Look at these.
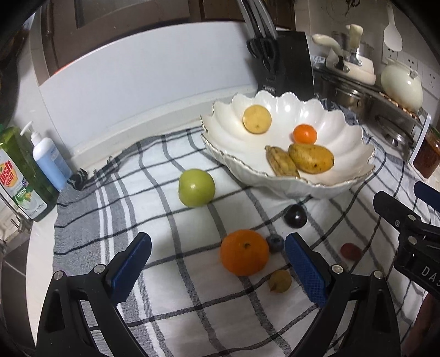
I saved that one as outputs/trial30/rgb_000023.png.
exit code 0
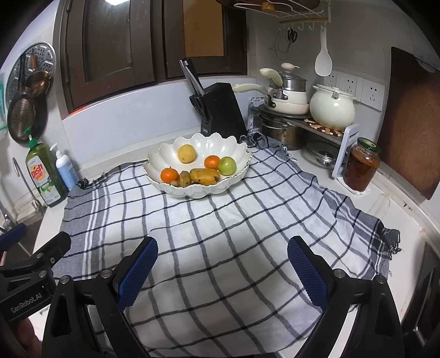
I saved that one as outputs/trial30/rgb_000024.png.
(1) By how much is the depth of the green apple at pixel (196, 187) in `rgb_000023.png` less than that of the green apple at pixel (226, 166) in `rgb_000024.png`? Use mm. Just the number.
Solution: 236
